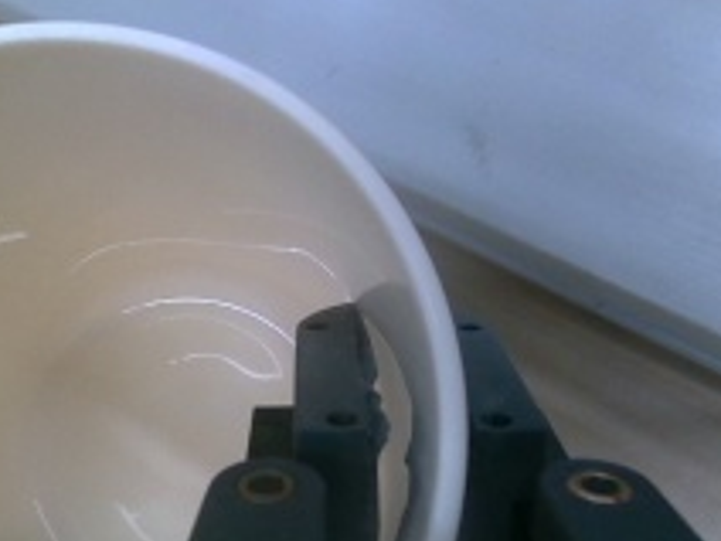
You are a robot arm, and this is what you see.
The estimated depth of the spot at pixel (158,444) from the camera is 159 mm.
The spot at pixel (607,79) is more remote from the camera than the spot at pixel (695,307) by 34 mm.
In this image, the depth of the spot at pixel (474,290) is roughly 194 mm.
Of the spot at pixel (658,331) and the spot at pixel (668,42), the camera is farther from the spot at pixel (668,42).
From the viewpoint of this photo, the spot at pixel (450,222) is 192 mm away.
